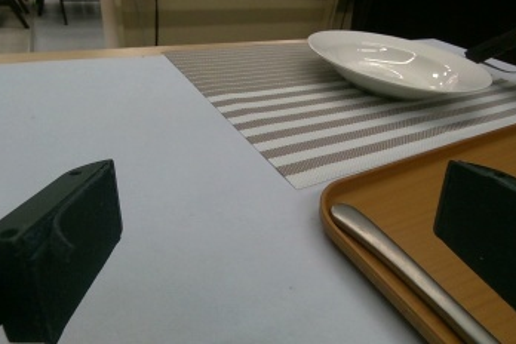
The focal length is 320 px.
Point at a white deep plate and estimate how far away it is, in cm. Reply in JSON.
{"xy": [401, 68], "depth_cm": 44.2}
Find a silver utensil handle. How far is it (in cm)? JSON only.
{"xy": [355, 224], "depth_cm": 18.4}
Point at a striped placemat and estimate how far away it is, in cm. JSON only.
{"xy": [326, 131], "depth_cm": 29.3}
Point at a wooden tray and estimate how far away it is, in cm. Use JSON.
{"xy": [392, 192], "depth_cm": 22.3}
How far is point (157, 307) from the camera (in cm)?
14.3
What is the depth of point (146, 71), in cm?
36.0
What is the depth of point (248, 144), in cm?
26.0
